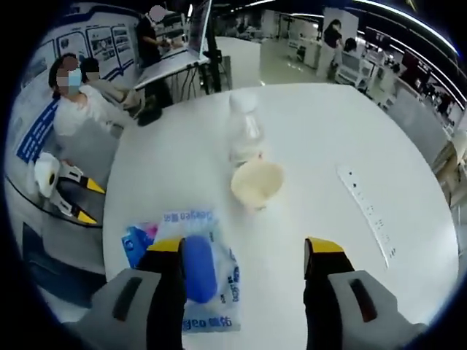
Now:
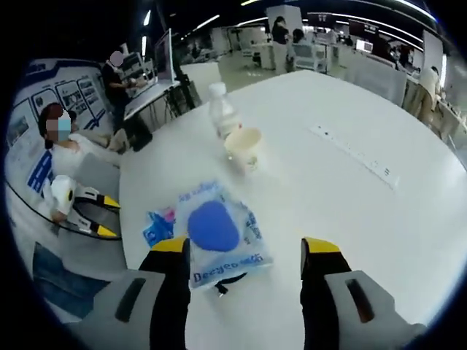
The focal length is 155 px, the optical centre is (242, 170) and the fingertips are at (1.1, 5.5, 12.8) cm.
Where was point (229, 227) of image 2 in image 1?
[209, 274]
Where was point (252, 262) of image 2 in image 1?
[220, 325]
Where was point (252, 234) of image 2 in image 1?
[230, 294]
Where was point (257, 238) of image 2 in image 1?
[233, 300]
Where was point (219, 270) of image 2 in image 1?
[187, 324]
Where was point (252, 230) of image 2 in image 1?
[232, 289]
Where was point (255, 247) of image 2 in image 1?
[229, 309]
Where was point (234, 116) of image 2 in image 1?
[257, 142]
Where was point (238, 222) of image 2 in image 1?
[219, 273]
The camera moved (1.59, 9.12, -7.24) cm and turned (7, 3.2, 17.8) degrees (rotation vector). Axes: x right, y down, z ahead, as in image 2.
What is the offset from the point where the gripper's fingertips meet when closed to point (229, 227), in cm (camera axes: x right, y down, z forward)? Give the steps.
In image 1: (209, 274)
Lens distortion: too large to triangulate
Depth ~ 22.4 cm
Right of the camera ~ -2.0 cm
Down from the camera ~ 8.7 cm
From the fingertips = (right, down, depth) - fingertips = (-2.0, 8.7, 22.4) - (1.1, 5.5, 12.8) = (-3.1, 3.2, 9.6) cm
Would closing now pinch that exact spot? no
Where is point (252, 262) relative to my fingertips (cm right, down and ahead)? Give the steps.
In image 1: (220, 325)
Lens distortion: too large to triangulate
Depth ~ 16.0 cm
Right of the camera ~ 1.2 cm
Down from the camera ~ 11.1 cm
From the fingertips = (right, down, depth) - fingertips = (1.2, 11.1, 16.0) - (1.1, 5.5, 12.8) = (0.1, 5.6, 3.2) cm
Would closing now pinch that exact spot? no
